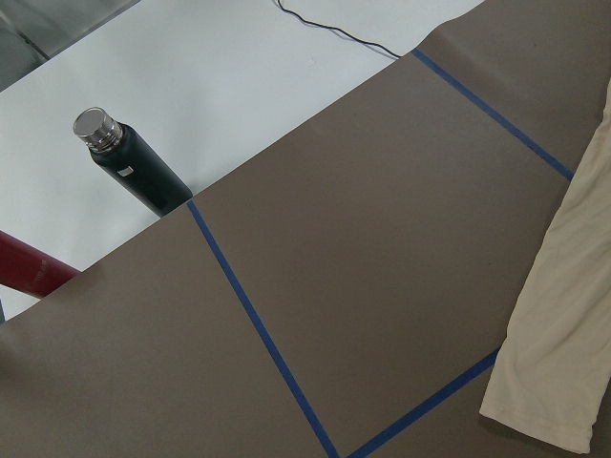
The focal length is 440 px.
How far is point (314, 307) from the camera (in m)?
0.526
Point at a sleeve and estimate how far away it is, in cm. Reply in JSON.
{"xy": [563, 325], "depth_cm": 45.0}
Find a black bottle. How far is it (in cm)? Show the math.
Pixel: (138, 172)
Endpoints: (114, 177), (147, 144)
Size in the image = √((147 - 114)² + (177 - 144)²) = 47 px
Physical size ≈ 6.8 cm
Depth = focal length · physical size / size in the image = 440 · 6.8 / 47 = 63.7 cm
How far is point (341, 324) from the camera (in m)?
0.510
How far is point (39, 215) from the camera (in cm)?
84.8
